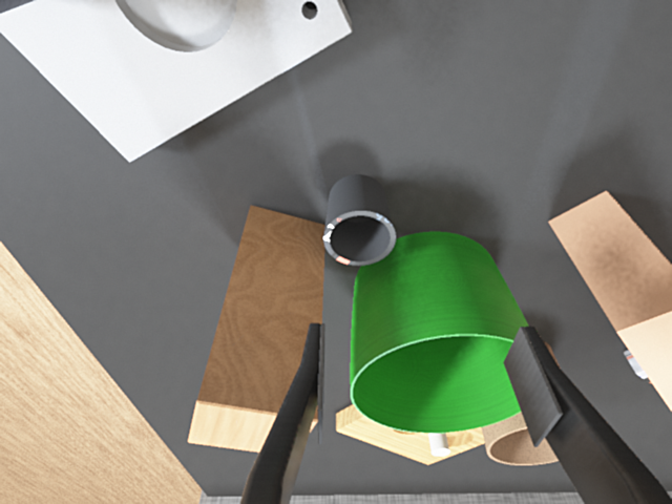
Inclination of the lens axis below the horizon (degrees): 48
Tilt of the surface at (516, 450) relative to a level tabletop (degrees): 89
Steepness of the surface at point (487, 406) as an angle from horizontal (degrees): 89
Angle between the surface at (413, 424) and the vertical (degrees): 1
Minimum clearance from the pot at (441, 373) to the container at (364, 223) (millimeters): 20
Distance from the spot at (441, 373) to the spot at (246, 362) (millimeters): 187
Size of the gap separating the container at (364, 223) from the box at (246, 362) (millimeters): 9
